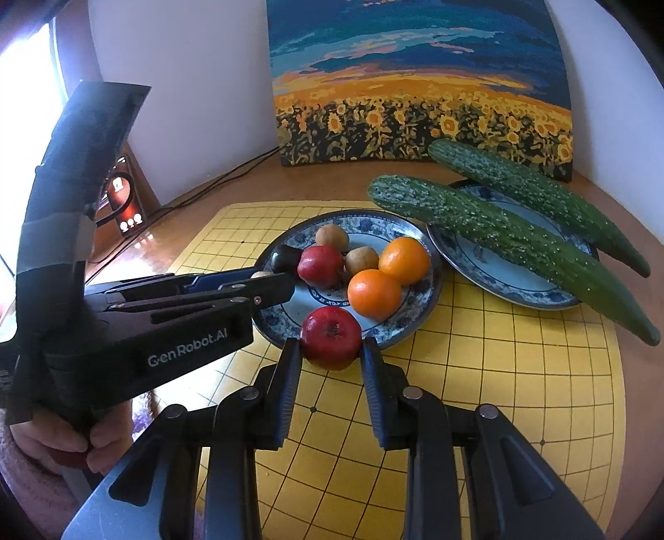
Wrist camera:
delta depth the point at column 353, row 161 vs the point at column 456, row 385 in cm? Digits only.
24.0
For this image, is the point at column 496, row 118 less than 10 centimetres away from the camera? Answer yes or no.
No
How far is the point at column 427, row 285 from me, looking through this camera in cm? Digits only.
16.6
Roughly how far is the point at column 456, row 385 from the point at column 367, row 275 in the actual scene in cm? Digits only.
8.6
How far is the point at column 521, row 190 from me, looking through this camera in cm? Digits only.
17.5
Estimate how far from the lens the point at column 391, row 488 is. Measure in cm. Digits only.
9.5
